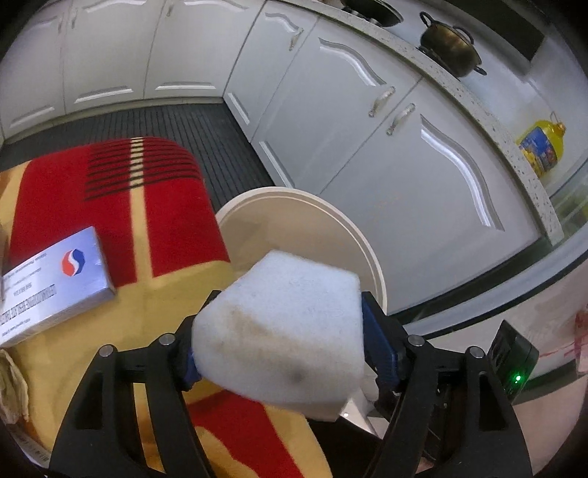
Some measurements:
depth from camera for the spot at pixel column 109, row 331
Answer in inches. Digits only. 3.8
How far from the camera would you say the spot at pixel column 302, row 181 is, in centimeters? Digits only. 78.3
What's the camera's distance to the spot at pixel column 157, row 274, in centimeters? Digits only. 13.0
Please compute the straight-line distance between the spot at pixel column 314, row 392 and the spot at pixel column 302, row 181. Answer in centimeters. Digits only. 76.4
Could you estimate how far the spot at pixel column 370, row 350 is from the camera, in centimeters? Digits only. 8.6
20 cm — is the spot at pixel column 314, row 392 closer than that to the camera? yes
